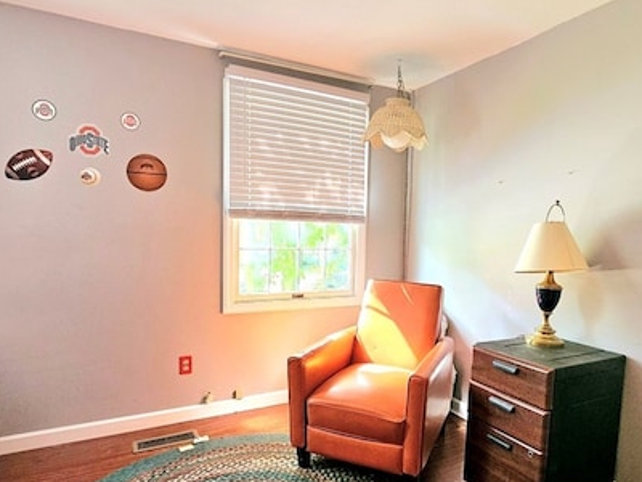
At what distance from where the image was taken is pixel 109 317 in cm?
255

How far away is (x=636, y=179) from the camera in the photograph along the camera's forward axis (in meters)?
1.82

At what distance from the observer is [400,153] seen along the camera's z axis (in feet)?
10.9

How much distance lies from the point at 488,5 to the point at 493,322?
1731 millimetres

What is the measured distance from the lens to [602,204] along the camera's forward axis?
1.95 meters

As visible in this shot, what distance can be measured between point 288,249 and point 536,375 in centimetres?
186

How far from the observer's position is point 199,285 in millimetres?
2754

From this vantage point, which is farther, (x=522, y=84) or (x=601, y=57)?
(x=522, y=84)

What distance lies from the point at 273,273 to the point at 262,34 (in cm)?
148

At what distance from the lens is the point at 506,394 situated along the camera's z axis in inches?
68.9

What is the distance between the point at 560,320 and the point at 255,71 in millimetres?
2338

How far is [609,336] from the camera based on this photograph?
6.16 ft

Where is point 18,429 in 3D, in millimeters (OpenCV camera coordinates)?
(-1634, 1038, 2368)

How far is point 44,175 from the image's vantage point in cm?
242

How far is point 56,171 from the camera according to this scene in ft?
8.02

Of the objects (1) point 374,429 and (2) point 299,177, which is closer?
(1) point 374,429

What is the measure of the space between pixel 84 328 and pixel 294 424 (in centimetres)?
135

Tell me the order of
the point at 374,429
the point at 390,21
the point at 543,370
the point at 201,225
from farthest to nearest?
1. the point at 201,225
2. the point at 390,21
3. the point at 374,429
4. the point at 543,370

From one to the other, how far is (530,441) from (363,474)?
85 centimetres

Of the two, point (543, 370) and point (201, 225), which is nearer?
point (543, 370)

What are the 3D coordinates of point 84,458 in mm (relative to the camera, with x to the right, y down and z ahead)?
(-1246, 1165, 2273)

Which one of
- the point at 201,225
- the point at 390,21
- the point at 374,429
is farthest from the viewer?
the point at 201,225

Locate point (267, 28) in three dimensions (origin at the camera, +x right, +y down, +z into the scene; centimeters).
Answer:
(-28, -117, 246)
